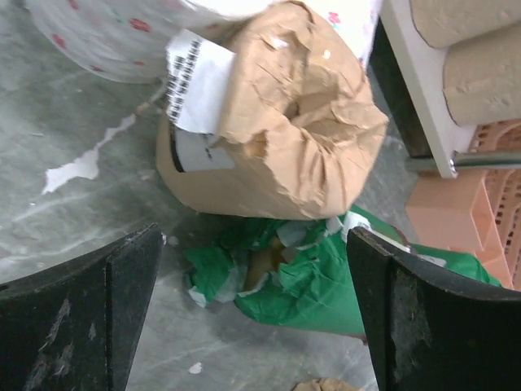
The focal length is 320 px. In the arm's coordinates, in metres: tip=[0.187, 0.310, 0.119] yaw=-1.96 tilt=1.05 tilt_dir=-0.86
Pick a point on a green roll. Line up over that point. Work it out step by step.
Green roll: pixel (326, 277)
Where the gripper would land: (168, 215)
Offset right in the image ≈ 0.062 m
Offset up in the image ≈ -0.035 m
Image right, in the arm's axes = (cos(yaw), sin(yaw)) = (cos(-1.96), sin(-1.96)) = (-0.379, -0.925)
Image up, in the arm's axes = (-sin(yaw), cos(yaw)) = (0.925, -0.379)
Move = offset right × image right + offset up × image up = 0.062 × (-0.379, -0.925) + (-0.035) × (0.925, -0.379) = (-0.056, -0.044) m
Target = tip + move = (0.187, 0.310) + (-0.056, -0.044) = (0.131, 0.266) m
Distance to move = √((-0.056)² + (-0.044)²) = 0.071 m
Lined up already (within 0.02 m)? 0.071 ≥ 0.02, so no
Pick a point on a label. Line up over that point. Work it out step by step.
Label: pixel (198, 85)
Where the gripper would land: (168, 215)
Offset right in the image ≈ -0.030 m, after correcting for the viewing angle (in raw pixels, the point is right of the landing spot)
Offset up in the image ≈ 0.062 m
Image right, in the arm's axes = (cos(yaw), sin(yaw)) = (cos(-1.96), sin(-1.96)) = (-0.379, -0.925)
Image up, in the arm's axes = (-sin(yaw), cos(yaw)) = (0.925, -0.379)
Move = offset right × image right + offset up × image up = -0.030 × (-0.379, -0.925) + 0.062 × (0.925, -0.379) = (0.069, 0.004) m
Target = tip + move = (0.187, 0.310) + (0.069, 0.004) = (0.256, 0.314) m
Distance to move = √(0.069² + 0.004²) = 0.069 m
Lined up already (within 0.02 m)? 0.069 ≥ 0.02, so no
